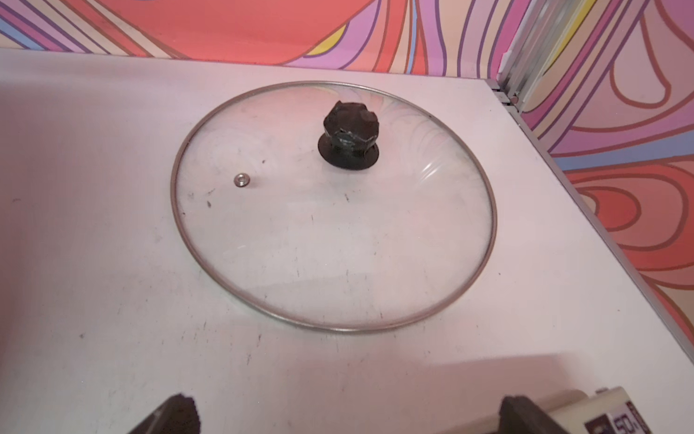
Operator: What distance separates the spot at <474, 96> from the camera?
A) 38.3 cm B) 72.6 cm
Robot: A) 38.3 cm
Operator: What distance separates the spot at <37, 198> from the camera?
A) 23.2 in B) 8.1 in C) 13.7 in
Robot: B) 8.1 in
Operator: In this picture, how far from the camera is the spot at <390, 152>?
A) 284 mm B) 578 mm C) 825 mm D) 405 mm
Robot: A) 284 mm
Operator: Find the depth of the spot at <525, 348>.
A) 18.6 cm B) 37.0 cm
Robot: A) 18.6 cm
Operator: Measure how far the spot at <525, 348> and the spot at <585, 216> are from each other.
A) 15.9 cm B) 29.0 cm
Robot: A) 15.9 cm
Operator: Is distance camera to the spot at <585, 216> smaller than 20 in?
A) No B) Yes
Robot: B) Yes
